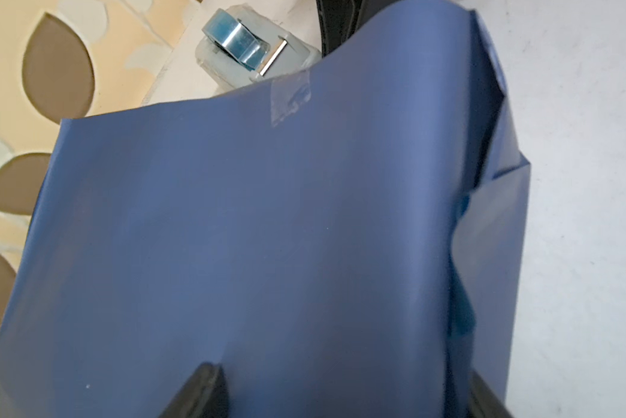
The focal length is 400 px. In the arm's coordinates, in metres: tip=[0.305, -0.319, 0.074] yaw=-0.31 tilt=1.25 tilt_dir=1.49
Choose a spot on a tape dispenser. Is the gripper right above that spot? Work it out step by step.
Tape dispenser: at (253, 53)
Going straight down, the gripper lands at: (341, 389)
Offset right in the picture ≈ -0.082 m
Offset up in the picture ≈ 0.208 m
Picture right, in the arm's axes = (cos(yaw), sin(yaw)) = (cos(-0.31), sin(-0.31)) = (0.952, -0.305)
Picture up, in the arm's axes = (-sin(yaw), cos(yaw)) = (0.305, 0.952)
Move = offset right × picture right + offset up × picture up = -0.082 × (0.952, -0.305) + 0.208 × (0.305, 0.952) = (-0.015, 0.223) m
New position = tip + move = (0.305, -0.319) + (-0.015, 0.223) = (0.290, -0.096) m
Length of the move = √((-0.015)² + 0.223²) = 0.224 m
Lined up (within 0.02 m)? 0.224 ≥ 0.02, so no
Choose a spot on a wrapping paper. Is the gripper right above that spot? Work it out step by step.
Wrapping paper: at (253, 209)
Going straight down, the gripper lands at: (341, 389)
Offset right in the picture ≈ -0.023 m
Offset up in the picture ≈ 0.047 m
Picture right, in the arm's axes = (cos(yaw), sin(yaw)) = (cos(-0.31), sin(-0.31)) = (0.952, -0.305)
Picture up, in the arm's axes = (-sin(yaw), cos(yaw)) = (0.305, 0.952)
Move = offset right × picture right + offset up × picture up = -0.023 × (0.952, -0.305) + 0.047 × (0.305, 0.952) = (-0.008, 0.052) m
New position = tip + move = (0.305, -0.319) + (-0.008, 0.052) = (0.297, -0.267) m
Length of the move = √((-0.008)² + 0.052²) = 0.053 m
Lined up (within 0.02 m)? 0.053 ≥ 0.02, so no
